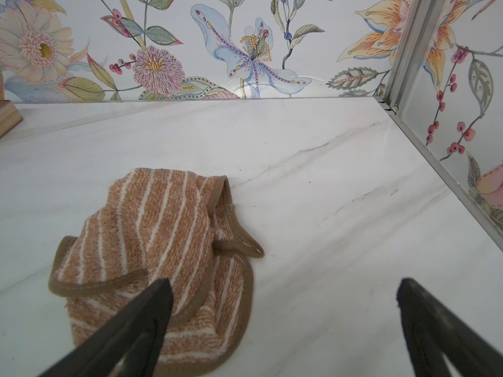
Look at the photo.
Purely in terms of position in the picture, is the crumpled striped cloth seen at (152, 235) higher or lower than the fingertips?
higher
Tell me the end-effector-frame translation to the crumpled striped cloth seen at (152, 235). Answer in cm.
left: 8.9, down: 2.3, forward: 5.5
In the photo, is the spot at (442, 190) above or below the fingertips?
above
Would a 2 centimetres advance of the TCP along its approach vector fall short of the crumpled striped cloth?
yes
